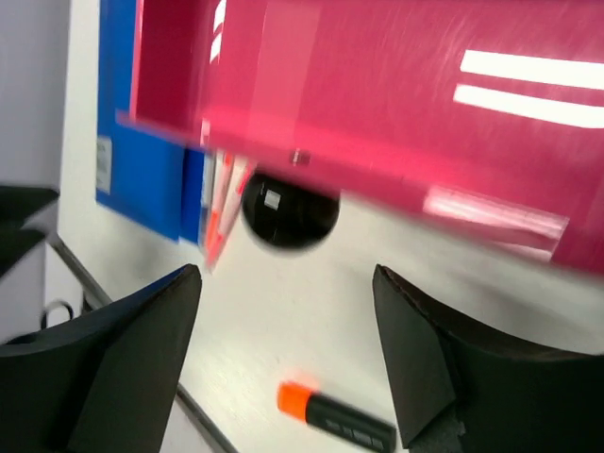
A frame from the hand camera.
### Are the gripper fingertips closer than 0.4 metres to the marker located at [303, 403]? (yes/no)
yes

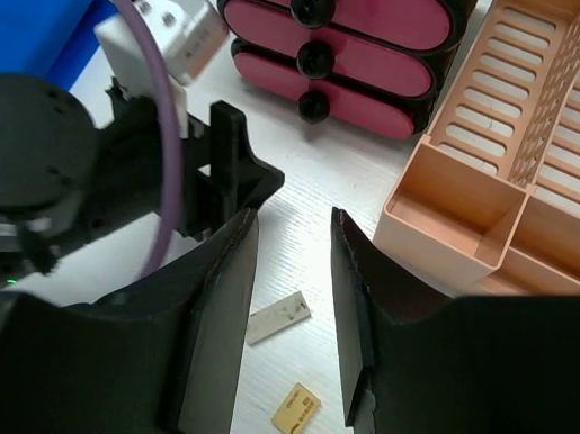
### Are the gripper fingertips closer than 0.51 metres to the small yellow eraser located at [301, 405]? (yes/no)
yes

